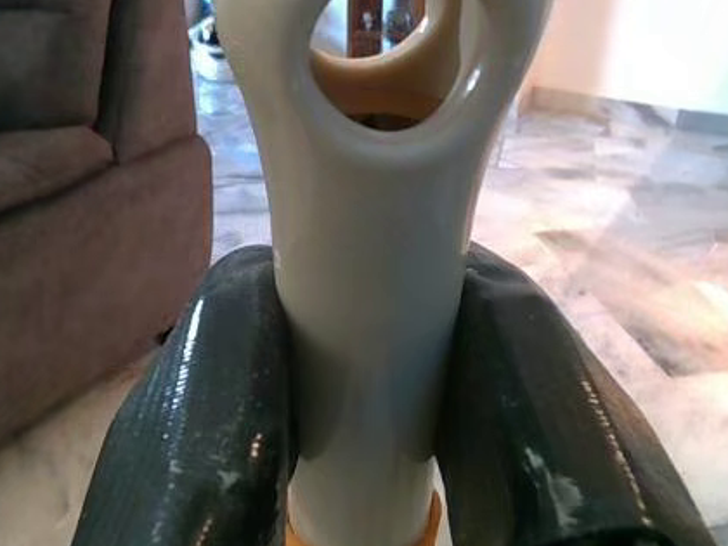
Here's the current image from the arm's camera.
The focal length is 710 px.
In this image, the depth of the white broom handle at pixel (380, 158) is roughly 6 cm.
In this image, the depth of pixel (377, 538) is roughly 10 cm.
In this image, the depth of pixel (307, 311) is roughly 7 cm.
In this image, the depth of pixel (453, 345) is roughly 8 cm.
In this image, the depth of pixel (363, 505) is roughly 9 cm.
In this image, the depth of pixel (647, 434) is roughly 7 cm.
